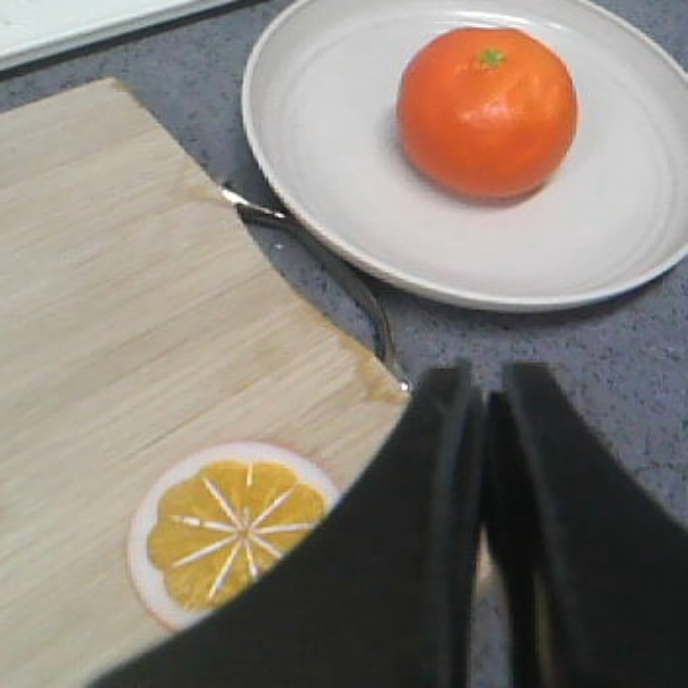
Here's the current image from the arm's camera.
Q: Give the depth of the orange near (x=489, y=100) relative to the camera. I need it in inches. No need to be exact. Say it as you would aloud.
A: fourteen inches
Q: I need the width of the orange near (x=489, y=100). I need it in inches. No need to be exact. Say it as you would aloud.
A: three inches
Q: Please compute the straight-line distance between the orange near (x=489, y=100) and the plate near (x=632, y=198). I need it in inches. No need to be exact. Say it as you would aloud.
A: four inches
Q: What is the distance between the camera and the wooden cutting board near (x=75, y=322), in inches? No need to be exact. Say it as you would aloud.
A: twelve inches
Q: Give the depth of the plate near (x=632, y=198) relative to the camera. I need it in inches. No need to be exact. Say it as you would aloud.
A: sixteen inches
